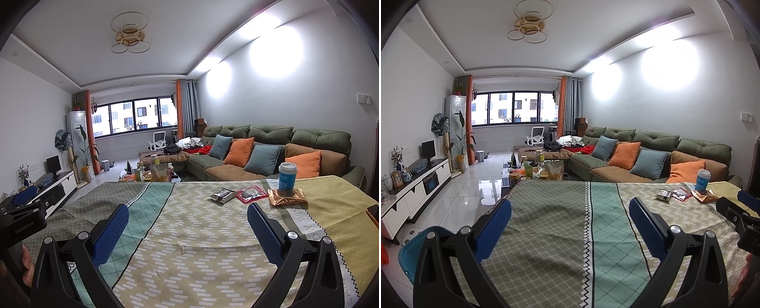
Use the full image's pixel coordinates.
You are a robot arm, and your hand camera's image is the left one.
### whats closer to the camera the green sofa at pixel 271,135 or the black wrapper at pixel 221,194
the black wrapper

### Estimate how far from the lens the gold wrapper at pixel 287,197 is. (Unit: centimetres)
28.3 centimetres

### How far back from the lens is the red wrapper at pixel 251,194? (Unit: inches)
13.7 inches

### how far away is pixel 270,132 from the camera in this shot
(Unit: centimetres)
148.8 centimetres

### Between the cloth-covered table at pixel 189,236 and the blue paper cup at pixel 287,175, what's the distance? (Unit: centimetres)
29.3 centimetres

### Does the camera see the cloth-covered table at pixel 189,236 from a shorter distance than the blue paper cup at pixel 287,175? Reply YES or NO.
YES

